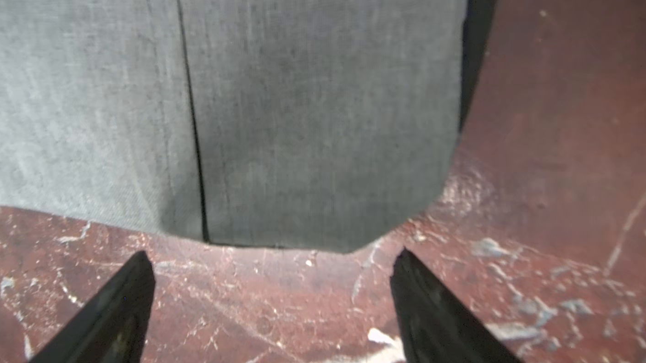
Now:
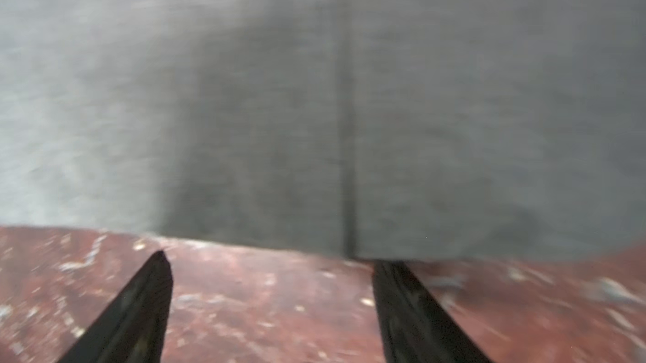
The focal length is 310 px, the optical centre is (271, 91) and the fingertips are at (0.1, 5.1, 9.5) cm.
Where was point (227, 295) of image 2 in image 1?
[197, 261]
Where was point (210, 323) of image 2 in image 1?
[184, 286]
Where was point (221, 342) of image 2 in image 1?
[192, 302]
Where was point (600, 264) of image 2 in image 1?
[480, 227]
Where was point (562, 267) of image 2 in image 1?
[454, 229]
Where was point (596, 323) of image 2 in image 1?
[482, 275]
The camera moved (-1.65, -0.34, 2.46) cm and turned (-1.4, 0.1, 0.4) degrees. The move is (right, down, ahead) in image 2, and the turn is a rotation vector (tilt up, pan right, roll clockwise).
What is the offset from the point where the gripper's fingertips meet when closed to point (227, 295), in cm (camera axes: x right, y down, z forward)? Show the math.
Same point in image 1: (197, 261)
Lens distortion: small
With the camera's turn undone = (197, 261) rotated by (1.4, -0.1, -0.4) degrees = (199, 252)
Parallax in y = 252 - 295 = -43 px
Pixels from centre = 252 - 91 = 161 px
Depth = (focal length × move down - pixels from centre × move ahead) / parallax = (310 × (-0.34) - 161 × 2.46) / (-43) = (-105.4 - 396.06) / (-43) = -501.46 / (-43) = 11.7 cm
Right of the camera ≈ -1.6 cm
Down from the camera ≈ 7.2 cm
Offset = (right, down, depth) - fingertips = (-1.6, 7.2, 11.7) - (0.1, 5.1, 9.5) = (-1.7, 2.1, 2.2) cm
Between the fingers? no
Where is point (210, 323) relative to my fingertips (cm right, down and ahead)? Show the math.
Same point in image 1: (184, 286)
Lens distortion: small
With the camera's turn undone = (184, 286) rotated by (1.4, -0.1, -0.4) degrees = (186, 276)
Parallax in y = 276 - 323 = -47 px
Pixels from centre = 276 - 91 = 185 px
Depth = (focal length × move down - pixels from centre × move ahead) / parallax = (310 × (-0.34) - 185 × 2.46) / (-47) = (-105.4 - 455.1) / (-47) = -560.5 / (-47) = 11.9 cm
Right of the camera ≈ -2.3 cm
Down from the camera ≈ 8.3 cm
Offset = (right, down, depth) - fingertips = (-2.3, 8.3, 11.9) - (0.1, 5.1, 9.5) = (-2.4, 3.2, 2.4) cm
Between the fingers? no
